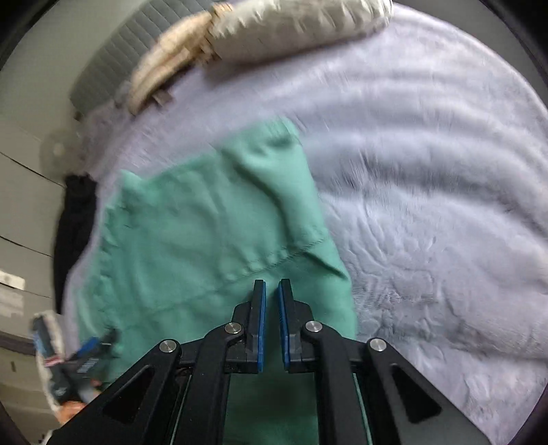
true distance the blanket at pixel (427, 205) to the surface at (416, 151):
4.1cm
sensor-to-jacket at pixel (192, 239) distance:
16.4cm
camera depth of the beige cloth at pixel (164, 65):
38.8cm
